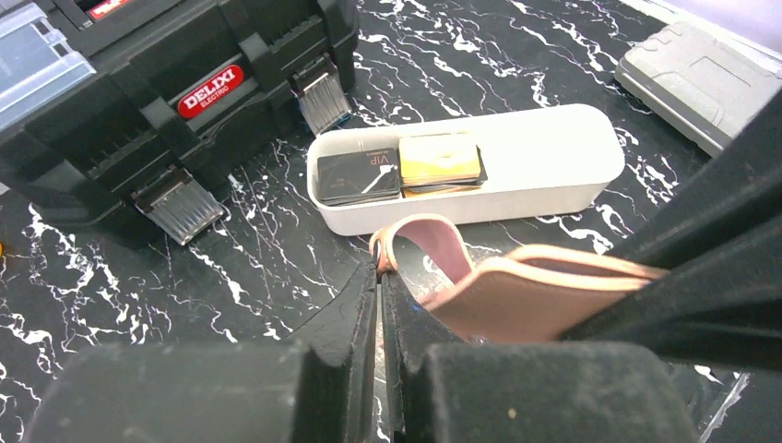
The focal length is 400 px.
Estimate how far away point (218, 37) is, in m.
0.393
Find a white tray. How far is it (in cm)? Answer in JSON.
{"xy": [552, 154], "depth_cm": 50.2}
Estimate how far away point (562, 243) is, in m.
0.467
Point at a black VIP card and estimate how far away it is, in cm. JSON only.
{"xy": [357, 174], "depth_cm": 44.1}
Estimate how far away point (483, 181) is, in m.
0.465
